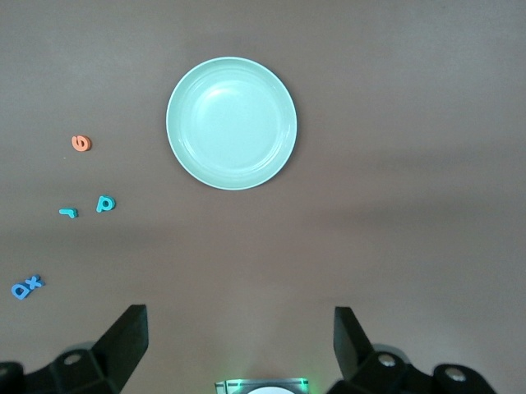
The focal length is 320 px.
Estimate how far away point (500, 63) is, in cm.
47.0
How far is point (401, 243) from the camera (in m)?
0.564
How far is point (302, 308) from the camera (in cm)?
61.0
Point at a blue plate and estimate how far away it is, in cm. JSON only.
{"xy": [231, 114], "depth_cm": 49.7}
